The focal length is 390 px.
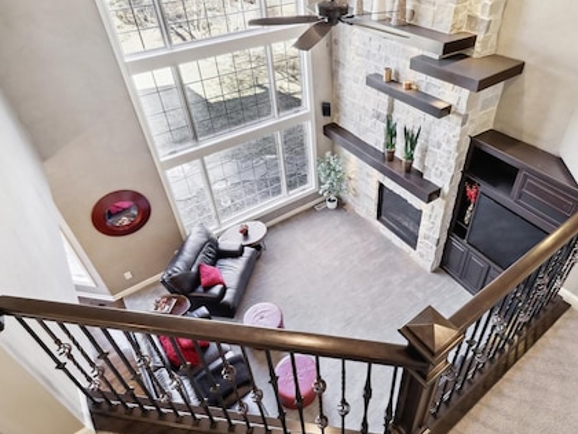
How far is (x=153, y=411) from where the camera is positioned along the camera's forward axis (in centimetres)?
224

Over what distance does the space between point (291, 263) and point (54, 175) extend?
327 centimetres

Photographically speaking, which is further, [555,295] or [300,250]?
[300,250]

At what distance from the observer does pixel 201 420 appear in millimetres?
2167

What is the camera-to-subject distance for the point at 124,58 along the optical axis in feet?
14.6

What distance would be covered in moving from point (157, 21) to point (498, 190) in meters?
4.34

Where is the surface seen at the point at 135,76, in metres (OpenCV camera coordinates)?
(-1.75, -1.64, 4.67)

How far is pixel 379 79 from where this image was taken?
4.85 metres

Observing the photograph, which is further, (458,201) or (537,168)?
(458,201)

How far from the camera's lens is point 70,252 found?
5489 mm

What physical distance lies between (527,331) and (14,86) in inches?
194

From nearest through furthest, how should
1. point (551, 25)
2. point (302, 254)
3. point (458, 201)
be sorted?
1. point (551, 25)
2. point (458, 201)
3. point (302, 254)

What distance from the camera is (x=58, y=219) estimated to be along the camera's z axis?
15.9ft

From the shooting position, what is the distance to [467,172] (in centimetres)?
457

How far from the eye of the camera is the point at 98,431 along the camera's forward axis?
7.53ft

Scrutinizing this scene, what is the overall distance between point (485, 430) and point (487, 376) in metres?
0.27

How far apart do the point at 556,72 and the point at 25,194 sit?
476 centimetres

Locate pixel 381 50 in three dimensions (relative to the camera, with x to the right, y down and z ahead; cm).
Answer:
(120, -213, 477)

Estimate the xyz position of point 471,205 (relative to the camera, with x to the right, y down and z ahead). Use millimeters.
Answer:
(2325, -143, 4734)

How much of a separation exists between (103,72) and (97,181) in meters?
1.32

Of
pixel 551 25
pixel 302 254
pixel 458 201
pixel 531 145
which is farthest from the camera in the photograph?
pixel 302 254

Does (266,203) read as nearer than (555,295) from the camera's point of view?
No

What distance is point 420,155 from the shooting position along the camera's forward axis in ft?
16.1
